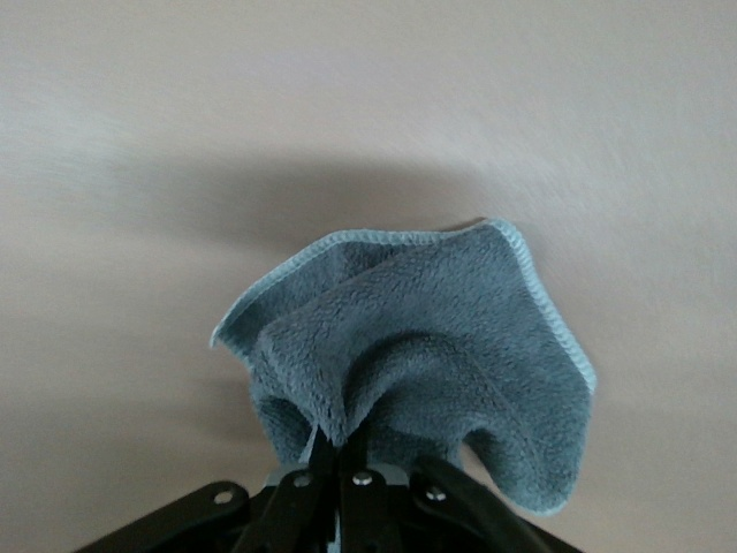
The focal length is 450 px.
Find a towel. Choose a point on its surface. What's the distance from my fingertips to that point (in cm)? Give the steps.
Where the fingertips would meet: at (342, 440), depth ≈ 16.4 cm
Towel: at (431, 339), depth ≈ 15.9 cm
Forward = object depth - fingertip depth = 15.9 - 16.4 = -0.5 cm
Right of the fingertips ≈ 3.2 cm
Down from the fingertips ≈ -3.8 cm
Straight-line distance = √(forward² + right² + down²) = √((-0.5)² + 3.2² + (-3.8)²) = 5.0 cm
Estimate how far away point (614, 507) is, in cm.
18.5
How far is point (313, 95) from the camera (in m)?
0.168
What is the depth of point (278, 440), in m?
0.165
